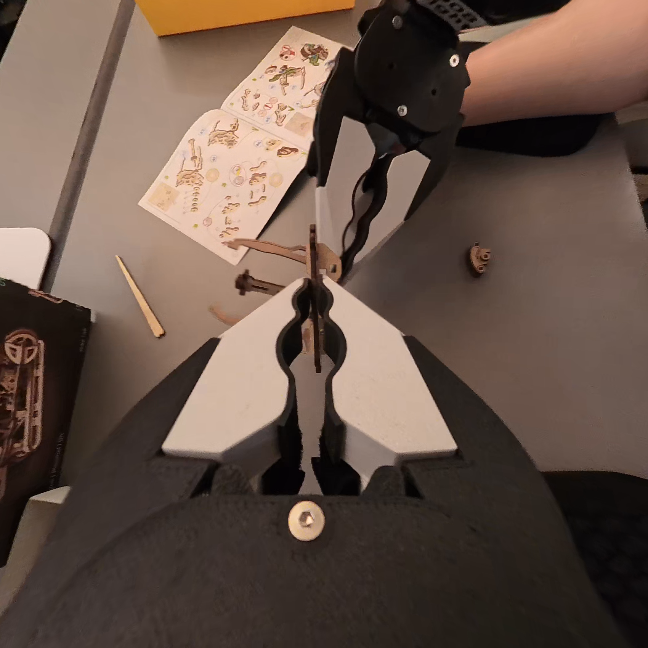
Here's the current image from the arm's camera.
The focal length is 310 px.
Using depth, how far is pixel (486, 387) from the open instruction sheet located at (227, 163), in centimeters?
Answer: They're about 33.2 centimeters apart.
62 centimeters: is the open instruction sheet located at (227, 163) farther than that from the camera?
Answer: Nope.
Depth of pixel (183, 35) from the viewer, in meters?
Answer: About 0.383 meters.
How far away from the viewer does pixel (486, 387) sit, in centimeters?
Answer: 26.2 centimeters from the camera.
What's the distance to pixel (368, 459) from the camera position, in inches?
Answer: It's 2.8 inches away.
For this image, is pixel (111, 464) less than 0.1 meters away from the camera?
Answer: Yep.
